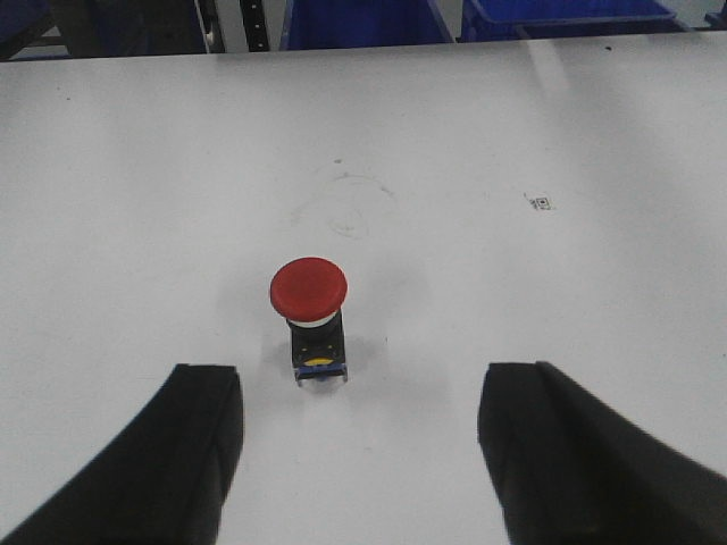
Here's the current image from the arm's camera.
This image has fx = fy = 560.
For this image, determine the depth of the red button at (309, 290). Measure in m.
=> 0.274 m
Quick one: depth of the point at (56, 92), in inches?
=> 20.0 in
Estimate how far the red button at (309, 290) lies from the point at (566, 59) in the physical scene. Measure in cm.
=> 39.7 cm
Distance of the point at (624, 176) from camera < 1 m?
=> yep
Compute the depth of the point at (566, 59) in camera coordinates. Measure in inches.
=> 21.1 in
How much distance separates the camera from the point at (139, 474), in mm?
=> 80 mm
